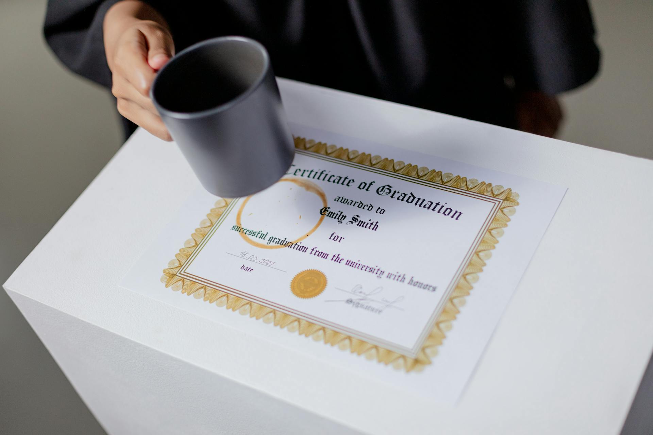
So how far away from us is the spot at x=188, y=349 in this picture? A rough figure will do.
24 in from the camera.
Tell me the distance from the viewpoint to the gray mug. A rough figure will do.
Close to 21 in.
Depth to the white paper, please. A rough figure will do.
Estimated at 24 in.
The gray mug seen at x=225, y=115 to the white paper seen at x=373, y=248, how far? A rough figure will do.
6 in or so.
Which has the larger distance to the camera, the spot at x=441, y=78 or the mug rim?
The spot at x=441, y=78, by depth.
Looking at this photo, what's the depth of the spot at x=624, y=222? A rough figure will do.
Its depth is about 24 in.
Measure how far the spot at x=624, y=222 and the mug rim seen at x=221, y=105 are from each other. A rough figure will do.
11 in or so.
